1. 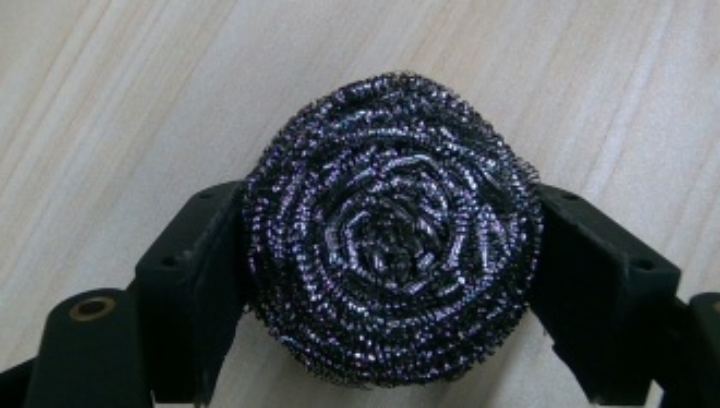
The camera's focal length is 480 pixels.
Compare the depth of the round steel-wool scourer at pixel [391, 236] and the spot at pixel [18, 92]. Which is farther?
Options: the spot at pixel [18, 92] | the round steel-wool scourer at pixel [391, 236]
the spot at pixel [18, 92]
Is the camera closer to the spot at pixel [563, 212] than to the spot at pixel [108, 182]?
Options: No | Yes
Yes
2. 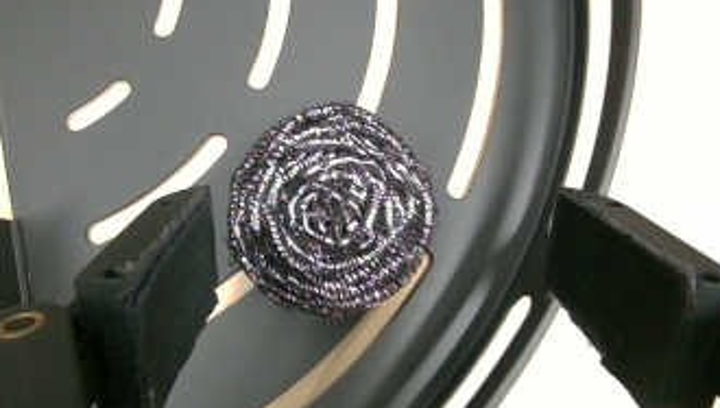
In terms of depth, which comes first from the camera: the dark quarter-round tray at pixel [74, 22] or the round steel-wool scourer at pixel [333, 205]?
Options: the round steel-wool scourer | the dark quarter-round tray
the round steel-wool scourer
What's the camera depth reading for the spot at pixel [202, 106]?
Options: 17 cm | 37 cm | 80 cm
17 cm
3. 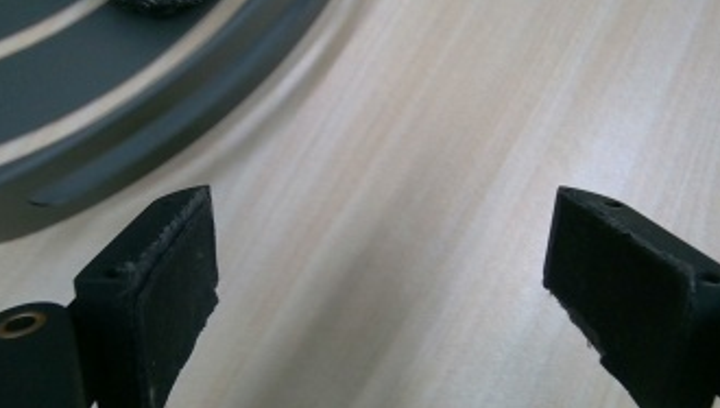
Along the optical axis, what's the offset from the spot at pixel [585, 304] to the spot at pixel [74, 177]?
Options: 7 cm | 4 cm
4 cm
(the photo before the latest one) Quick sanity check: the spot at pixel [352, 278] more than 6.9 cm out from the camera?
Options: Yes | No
Yes
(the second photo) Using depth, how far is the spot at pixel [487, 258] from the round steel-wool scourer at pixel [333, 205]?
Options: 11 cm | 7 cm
7 cm
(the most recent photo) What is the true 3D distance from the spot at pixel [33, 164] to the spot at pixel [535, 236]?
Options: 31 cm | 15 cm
15 cm
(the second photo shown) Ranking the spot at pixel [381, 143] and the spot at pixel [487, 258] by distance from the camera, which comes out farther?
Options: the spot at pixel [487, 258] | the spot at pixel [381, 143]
the spot at pixel [487, 258]
